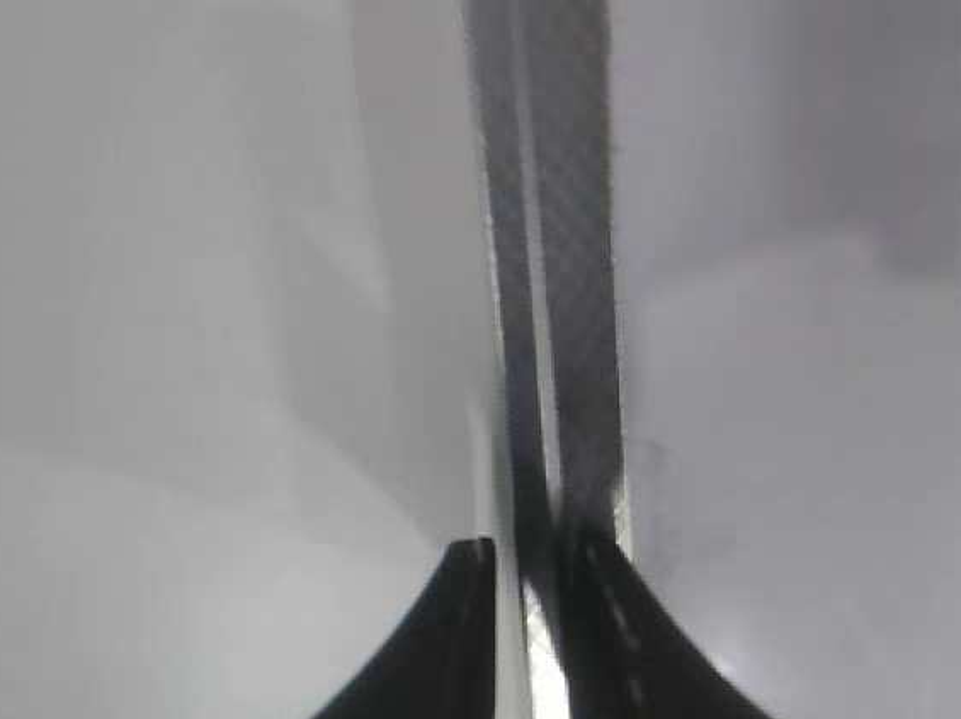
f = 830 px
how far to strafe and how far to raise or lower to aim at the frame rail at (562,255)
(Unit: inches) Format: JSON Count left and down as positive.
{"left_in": -0.1, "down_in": -2.0}
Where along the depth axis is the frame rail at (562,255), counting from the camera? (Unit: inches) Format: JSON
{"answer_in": 4.7}
